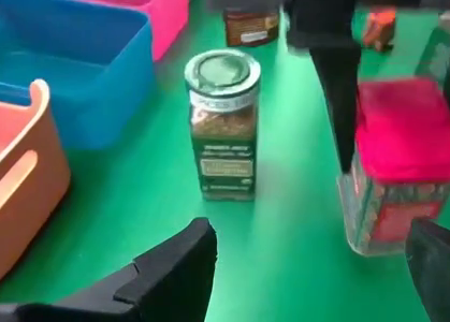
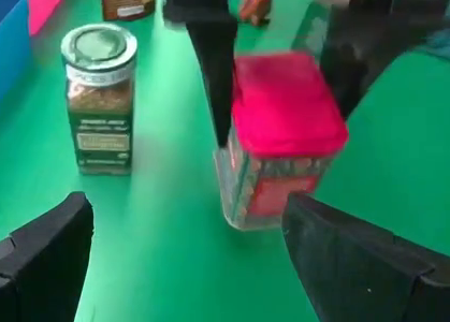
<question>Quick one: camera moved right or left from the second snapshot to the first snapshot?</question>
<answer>left</answer>
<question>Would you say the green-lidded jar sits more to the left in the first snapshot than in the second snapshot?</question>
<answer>no</answer>
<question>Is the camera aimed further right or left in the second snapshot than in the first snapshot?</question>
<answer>right</answer>
